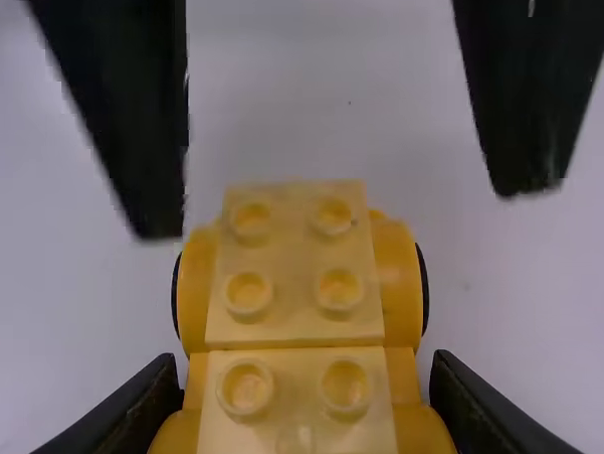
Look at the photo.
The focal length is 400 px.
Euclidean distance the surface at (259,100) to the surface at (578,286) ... 5.6 inches.
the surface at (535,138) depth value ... 2.5 inches.
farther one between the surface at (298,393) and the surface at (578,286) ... The surface at (578,286).
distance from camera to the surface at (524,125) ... 2.5 inches.
